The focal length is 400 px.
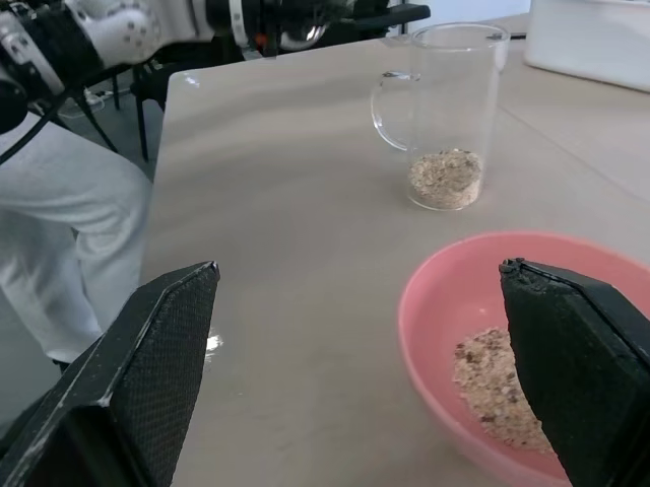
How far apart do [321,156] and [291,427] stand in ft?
0.871

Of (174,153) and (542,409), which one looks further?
(174,153)

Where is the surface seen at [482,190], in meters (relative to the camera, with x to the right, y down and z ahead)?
(0.131, -0.044, 0.323)

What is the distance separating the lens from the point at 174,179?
0.392 metres

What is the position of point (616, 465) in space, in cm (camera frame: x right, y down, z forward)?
(4.6, 3.4, 6.1)

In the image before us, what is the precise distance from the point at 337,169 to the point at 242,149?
0.382 feet

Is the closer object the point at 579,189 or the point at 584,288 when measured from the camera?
the point at 584,288

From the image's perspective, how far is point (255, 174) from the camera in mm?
379

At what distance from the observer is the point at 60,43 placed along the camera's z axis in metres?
0.281

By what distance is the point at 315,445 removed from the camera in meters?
0.179

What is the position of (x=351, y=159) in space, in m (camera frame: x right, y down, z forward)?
(0.030, -0.080, 0.378)

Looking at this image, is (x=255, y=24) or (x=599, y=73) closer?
(x=255, y=24)

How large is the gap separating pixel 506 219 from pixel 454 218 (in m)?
0.036

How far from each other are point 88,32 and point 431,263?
290 mm

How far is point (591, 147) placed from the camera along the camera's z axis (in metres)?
0.359

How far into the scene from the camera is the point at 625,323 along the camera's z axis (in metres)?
0.065

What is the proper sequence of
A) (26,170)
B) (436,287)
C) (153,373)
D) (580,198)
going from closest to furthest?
1. (153,373)
2. (436,287)
3. (580,198)
4. (26,170)

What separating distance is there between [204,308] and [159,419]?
0.028m

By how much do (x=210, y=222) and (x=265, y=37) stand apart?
0.153 meters

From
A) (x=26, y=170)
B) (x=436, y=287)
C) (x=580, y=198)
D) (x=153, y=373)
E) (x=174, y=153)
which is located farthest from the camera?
(x=26, y=170)

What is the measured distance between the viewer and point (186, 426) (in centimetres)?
7.6

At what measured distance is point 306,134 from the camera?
1.417 feet

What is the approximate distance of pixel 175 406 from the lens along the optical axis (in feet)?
0.234
